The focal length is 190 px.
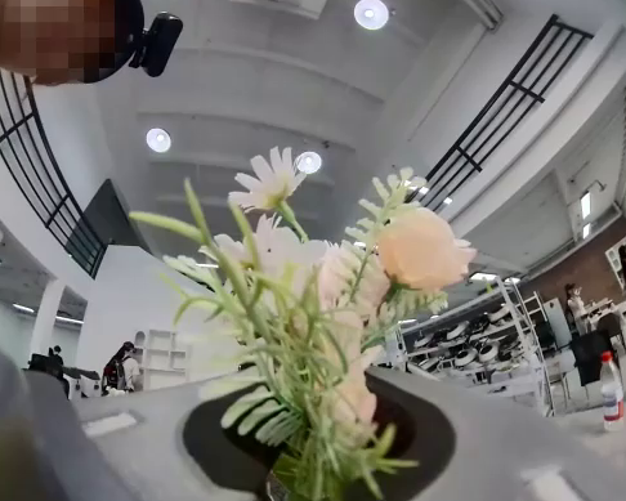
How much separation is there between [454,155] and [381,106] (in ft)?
8.858

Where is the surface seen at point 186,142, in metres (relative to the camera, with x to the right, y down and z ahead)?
(-3.298, -2.875, 4.322)

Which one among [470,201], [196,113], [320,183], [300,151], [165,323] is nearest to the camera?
[470,201]

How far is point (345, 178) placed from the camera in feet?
19.154

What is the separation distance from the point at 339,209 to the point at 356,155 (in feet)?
5.795

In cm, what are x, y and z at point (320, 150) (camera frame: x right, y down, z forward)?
(18.5, -280.2, 517.6)

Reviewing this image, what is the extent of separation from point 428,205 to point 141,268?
17.966ft

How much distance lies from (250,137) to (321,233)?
420.5 centimetres

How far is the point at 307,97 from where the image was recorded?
13.106 feet

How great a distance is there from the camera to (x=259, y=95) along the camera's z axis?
12.666 feet

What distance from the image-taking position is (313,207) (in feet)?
22.639

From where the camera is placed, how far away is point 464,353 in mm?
2119

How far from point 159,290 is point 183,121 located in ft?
13.104

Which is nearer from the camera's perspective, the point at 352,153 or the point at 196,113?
the point at 196,113

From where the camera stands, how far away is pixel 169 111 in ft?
11.769

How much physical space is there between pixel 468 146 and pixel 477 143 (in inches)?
5.74

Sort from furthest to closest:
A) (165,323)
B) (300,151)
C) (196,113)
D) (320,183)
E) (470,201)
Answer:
1. (320,183)
2. (300,151)
3. (196,113)
4. (165,323)
5. (470,201)

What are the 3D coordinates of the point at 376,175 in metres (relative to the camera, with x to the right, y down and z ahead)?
(1.597, -1.912, 4.700)

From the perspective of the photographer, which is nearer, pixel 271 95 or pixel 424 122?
pixel 424 122

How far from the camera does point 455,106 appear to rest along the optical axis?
2.545 meters

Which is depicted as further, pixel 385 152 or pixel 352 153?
pixel 352 153

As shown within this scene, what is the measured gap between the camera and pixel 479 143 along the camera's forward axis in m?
2.145

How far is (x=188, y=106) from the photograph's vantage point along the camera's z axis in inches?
143.75
